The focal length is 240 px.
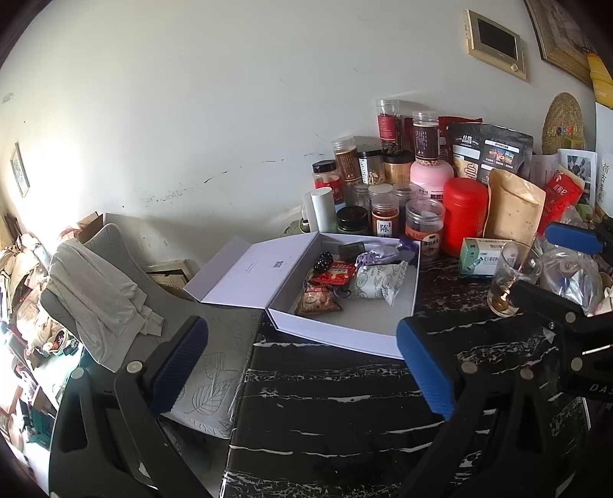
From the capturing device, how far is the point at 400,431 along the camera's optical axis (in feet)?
0.814

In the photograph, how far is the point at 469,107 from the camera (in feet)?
1.616

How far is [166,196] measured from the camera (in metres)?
0.811

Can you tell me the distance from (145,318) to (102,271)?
27.3cm

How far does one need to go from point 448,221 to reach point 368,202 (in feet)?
0.766

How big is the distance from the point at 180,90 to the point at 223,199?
0.430 meters

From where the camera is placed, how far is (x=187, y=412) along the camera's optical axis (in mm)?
607

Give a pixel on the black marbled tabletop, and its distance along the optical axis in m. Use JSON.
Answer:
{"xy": [345, 413], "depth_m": 0.297}

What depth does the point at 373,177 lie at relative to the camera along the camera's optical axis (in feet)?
1.981

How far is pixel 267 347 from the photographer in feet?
1.426

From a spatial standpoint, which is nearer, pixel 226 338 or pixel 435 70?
pixel 435 70

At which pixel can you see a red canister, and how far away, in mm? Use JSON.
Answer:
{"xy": [464, 214], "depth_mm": 428}

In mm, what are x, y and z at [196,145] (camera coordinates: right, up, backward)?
(-361, 346, -687)

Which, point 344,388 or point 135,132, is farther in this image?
point 135,132

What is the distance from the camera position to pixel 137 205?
2.777ft

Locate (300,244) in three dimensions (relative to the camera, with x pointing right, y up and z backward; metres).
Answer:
(-0.005, 0.008, -0.581)

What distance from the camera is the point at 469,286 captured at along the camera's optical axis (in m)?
0.425

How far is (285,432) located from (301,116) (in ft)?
2.456

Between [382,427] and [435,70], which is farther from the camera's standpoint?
[435,70]
